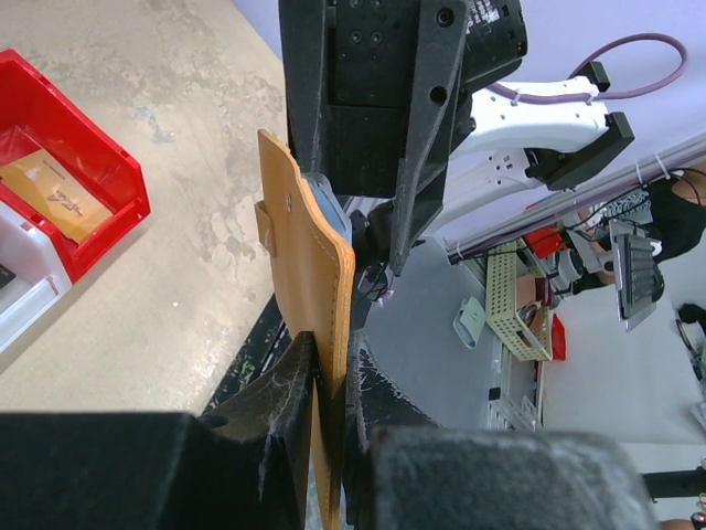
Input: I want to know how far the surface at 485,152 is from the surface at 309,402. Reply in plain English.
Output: The surface at 485,152 and the surface at 309,402 sit about 50.9 centimetres from each other.
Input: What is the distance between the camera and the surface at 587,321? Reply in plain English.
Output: The surface at 587,321 sits 316.5 centimetres from the camera.
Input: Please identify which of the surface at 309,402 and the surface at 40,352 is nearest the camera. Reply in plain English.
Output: Of the surface at 309,402 and the surface at 40,352, the one in front from the camera's view is the surface at 309,402.
